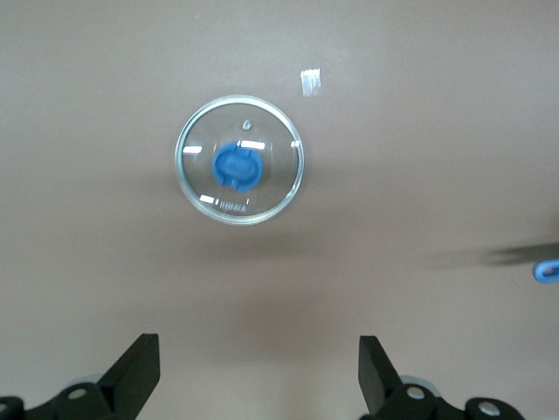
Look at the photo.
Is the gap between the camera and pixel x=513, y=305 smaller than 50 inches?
yes
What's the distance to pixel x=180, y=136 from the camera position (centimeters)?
44.1 centimeters.
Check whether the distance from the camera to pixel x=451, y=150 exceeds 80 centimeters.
no
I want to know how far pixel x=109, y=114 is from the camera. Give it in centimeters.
About 43.6 centimeters from the camera.
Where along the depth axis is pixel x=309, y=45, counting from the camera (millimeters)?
It's about 428 millimeters away.
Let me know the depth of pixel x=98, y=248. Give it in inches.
Estimated at 19.1 inches.
